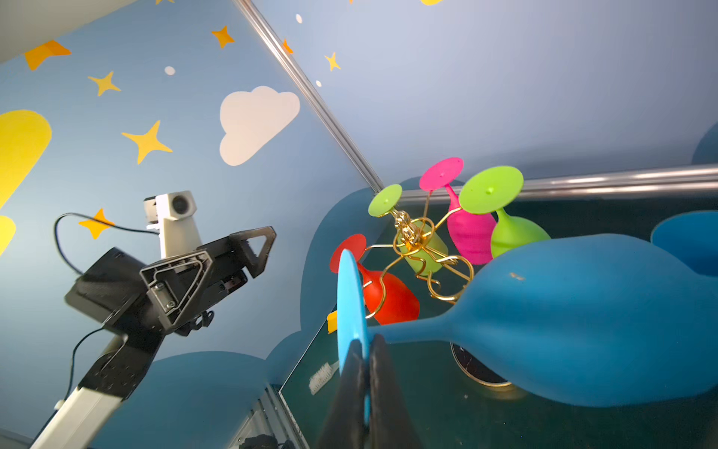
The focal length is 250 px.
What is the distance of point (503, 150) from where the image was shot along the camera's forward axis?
60.7cm

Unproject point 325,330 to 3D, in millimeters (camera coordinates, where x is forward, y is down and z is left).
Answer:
(803, 371, 114)

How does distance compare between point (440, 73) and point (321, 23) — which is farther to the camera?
point (321, 23)

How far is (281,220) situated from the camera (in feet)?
2.733

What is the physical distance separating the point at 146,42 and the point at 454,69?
0.761 metres

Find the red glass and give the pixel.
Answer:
(388, 299)

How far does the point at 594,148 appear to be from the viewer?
491mm

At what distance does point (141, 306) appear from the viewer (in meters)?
0.289

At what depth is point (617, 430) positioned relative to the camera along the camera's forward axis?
32.3cm

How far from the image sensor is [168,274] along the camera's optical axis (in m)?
0.263

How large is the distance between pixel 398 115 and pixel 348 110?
198 mm

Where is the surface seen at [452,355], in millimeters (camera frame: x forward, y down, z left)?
(509, 283, -183)

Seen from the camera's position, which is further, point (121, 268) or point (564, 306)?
point (121, 268)

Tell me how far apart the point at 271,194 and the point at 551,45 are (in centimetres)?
75.7

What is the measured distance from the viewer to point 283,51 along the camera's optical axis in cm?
80.9

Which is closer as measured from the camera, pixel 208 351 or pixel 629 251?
pixel 629 251

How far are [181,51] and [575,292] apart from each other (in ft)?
3.011

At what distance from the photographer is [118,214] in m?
0.608
